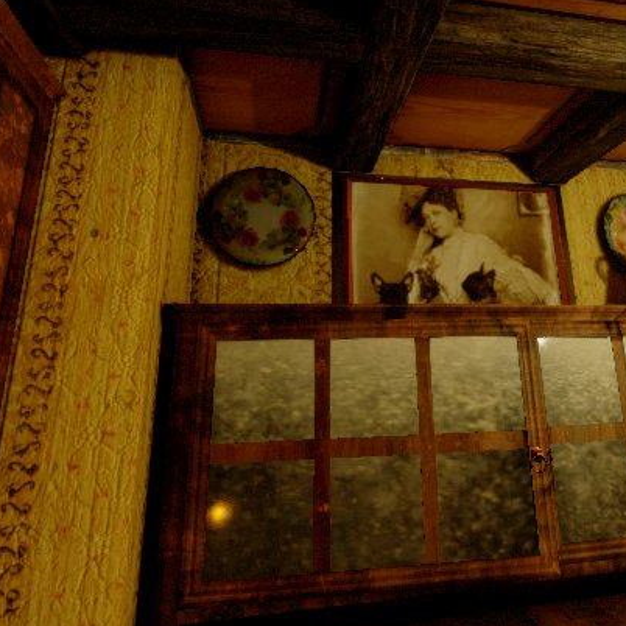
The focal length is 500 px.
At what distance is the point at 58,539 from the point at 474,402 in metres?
0.92

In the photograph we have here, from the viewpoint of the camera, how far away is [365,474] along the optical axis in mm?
1239

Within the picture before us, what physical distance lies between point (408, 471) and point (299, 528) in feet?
0.91

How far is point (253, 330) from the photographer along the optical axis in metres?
1.28

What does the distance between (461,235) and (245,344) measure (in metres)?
1.00

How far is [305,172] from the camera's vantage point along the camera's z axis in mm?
1855

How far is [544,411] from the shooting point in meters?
1.31

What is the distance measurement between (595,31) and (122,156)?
1.26 metres

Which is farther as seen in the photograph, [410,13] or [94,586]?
[94,586]

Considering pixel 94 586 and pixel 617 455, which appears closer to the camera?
pixel 94 586

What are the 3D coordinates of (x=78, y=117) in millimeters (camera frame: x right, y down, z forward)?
(-556, -476, 1236)

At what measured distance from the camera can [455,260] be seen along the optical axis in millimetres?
1835

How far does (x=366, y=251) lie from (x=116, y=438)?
1.02 m

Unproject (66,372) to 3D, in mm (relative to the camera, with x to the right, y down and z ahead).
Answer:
(-503, 114, 1151)

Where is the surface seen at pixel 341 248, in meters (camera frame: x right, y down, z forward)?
(0.11, -0.24, 1.81)

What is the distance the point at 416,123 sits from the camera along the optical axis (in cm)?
172

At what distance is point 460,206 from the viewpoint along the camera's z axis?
6.13 ft

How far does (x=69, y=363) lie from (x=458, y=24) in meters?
1.18

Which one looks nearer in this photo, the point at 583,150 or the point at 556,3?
the point at 556,3

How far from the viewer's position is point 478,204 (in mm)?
1877

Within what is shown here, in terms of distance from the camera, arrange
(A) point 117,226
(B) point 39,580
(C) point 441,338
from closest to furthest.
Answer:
(B) point 39,580 → (A) point 117,226 → (C) point 441,338

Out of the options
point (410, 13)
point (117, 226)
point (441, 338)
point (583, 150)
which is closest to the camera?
point (410, 13)

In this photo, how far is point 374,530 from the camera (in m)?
1.22
